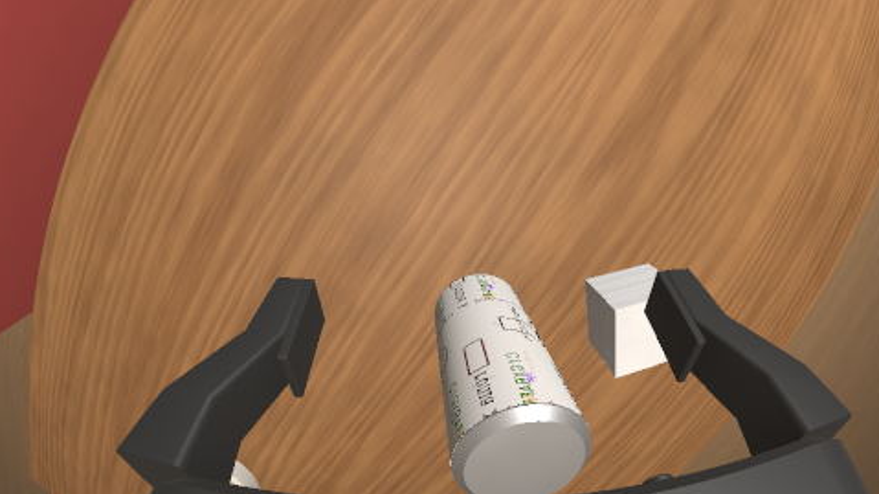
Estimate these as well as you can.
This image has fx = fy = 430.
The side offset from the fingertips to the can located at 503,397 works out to 0.8 centimeters to the right.
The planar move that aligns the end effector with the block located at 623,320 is 8.6 centimeters to the right and 9.0 centimeters down.
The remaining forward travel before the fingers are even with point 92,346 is 8.5 centimeters.
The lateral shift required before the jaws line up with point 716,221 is 17.9 centimeters to the right.
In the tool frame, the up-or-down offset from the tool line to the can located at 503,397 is 5.2 centimeters down.
